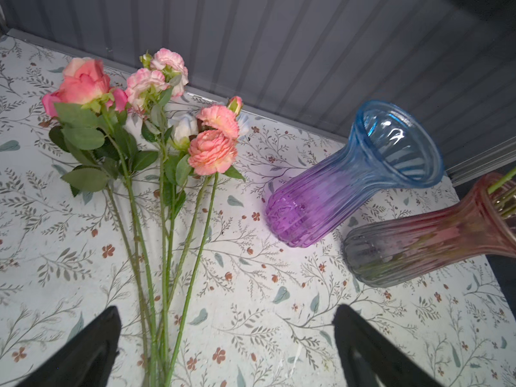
<question>Tell the distance of the fingers tips to the pink vase at (397, 249). In cm, please.</question>
<answer>~33.4cm</answer>
<question>Tell the distance of the fingers tips to the purple-blue vase at (331, 186). In cm, please.</question>
<answer>~22.1cm</answer>
<question>Tell the distance of the fingers tips to the stem at (189, 296). In cm, please.</question>
<answer>~21.0cm</answer>
<question>Tell the distance of the fingers tips to the coral rose at (212, 151). In cm, please.</question>
<answer>~24.8cm</answer>
